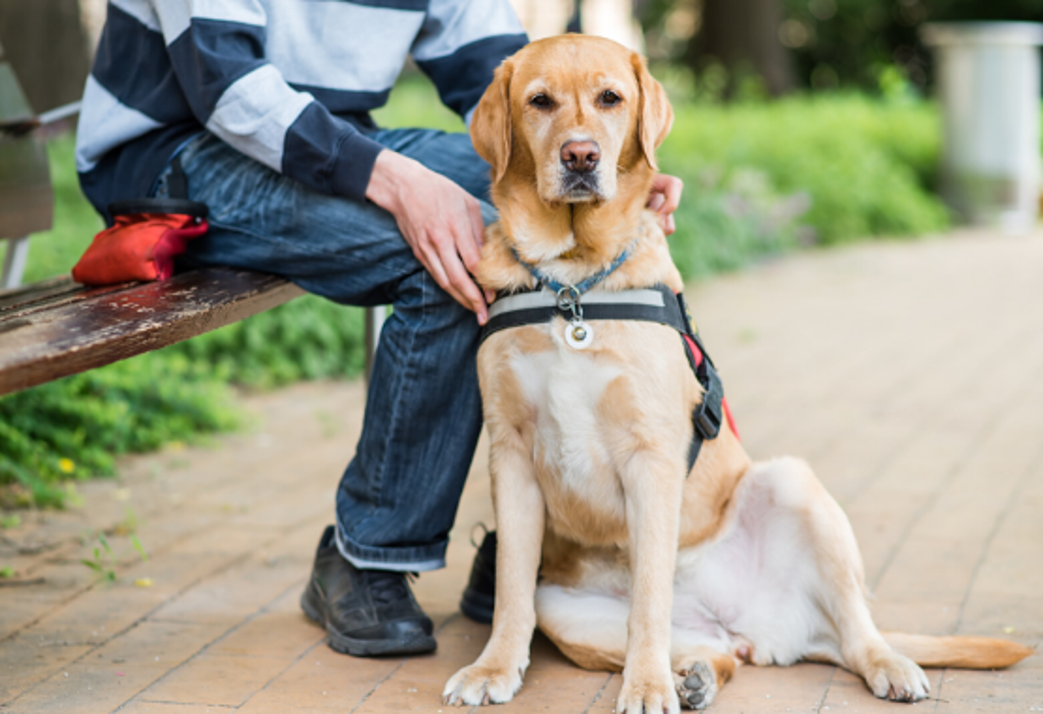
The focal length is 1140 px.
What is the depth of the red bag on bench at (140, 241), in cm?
278.9
